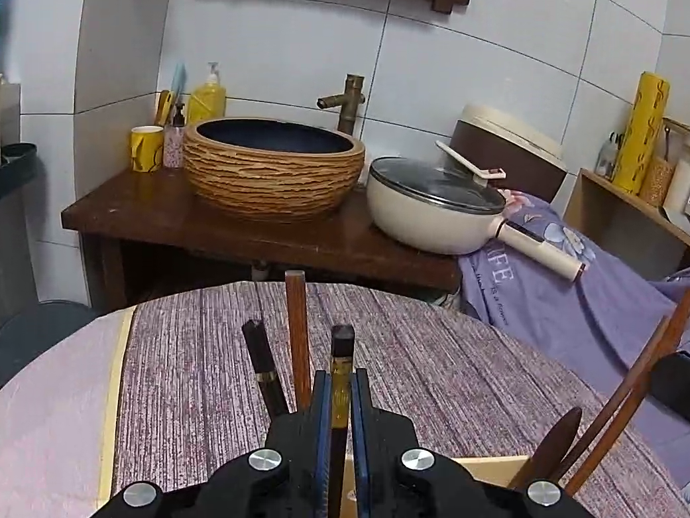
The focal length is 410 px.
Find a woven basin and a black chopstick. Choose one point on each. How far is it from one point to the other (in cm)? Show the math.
Woven basin: at (274, 172), depth ≈ 67.5 cm
Black chopstick: at (342, 361), depth ≈ 12.4 cm
Gap across the image ≈ 23.5 cm
Depth gap = 67.5 − 12.4 = 55.1 cm
Total distance = √(gap across the image² + depth gap²) = √(23.5² + 55.1²) = 59.9 cm
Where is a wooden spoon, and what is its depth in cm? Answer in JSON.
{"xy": [556, 444], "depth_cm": 17.2}
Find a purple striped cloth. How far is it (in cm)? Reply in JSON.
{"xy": [443, 361], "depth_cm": 49.5}
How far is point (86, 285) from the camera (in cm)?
81.6
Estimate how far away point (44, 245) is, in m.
0.76
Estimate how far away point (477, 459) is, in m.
0.19
